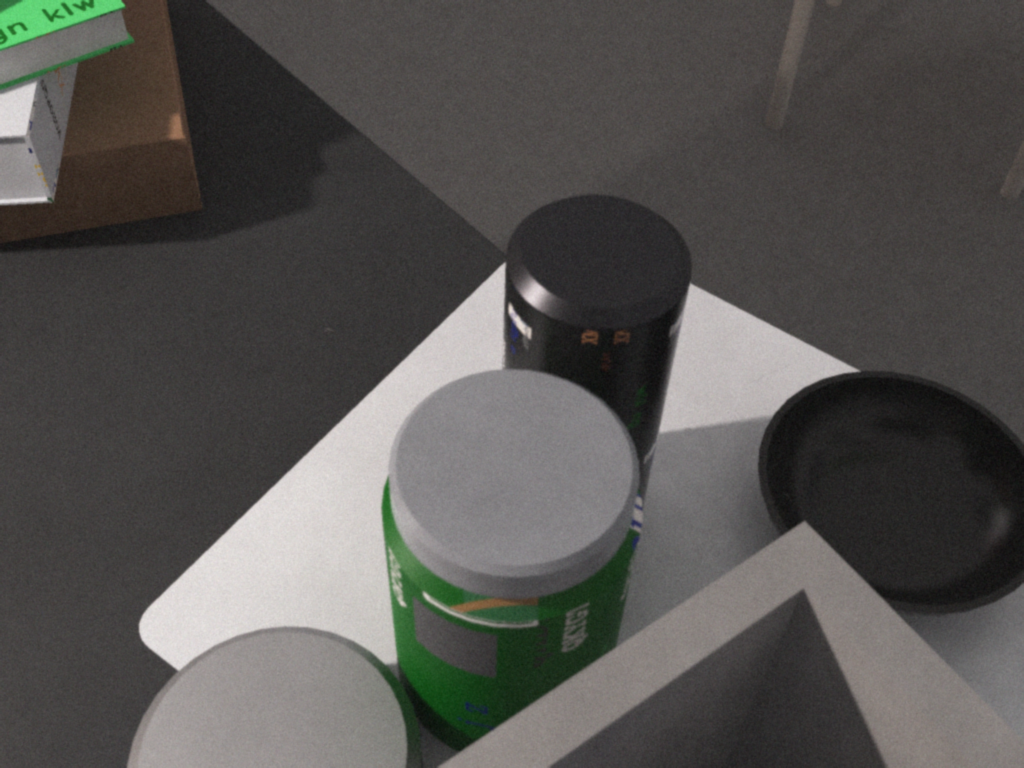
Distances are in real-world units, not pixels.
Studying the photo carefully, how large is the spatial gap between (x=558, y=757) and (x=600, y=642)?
77 mm

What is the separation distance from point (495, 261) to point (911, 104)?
1.662m

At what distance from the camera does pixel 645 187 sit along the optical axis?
6.035 feet

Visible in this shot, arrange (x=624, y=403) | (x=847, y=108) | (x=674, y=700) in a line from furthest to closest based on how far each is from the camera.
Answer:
1. (x=847, y=108)
2. (x=624, y=403)
3. (x=674, y=700)

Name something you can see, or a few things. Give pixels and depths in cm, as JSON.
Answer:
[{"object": "jar", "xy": [506, 544], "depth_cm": 29.2}]

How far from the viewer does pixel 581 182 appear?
1842 millimetres

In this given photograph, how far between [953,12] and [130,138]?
78.39 inches

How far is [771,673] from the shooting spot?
0.321 meters

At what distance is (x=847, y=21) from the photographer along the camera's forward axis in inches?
83.66

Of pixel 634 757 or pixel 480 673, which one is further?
pixel 480 673

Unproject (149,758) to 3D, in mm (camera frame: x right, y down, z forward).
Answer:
(-104, 108, 343)

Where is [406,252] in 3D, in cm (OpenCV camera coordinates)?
(-4.6, -5.8, 52.2)

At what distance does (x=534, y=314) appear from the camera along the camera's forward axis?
0.329 m

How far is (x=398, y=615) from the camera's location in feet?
1.114

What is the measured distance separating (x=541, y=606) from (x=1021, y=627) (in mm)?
207

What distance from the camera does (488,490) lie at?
30.2 cm

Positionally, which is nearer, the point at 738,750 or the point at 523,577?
the point at 523,577

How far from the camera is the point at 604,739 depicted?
270 mm
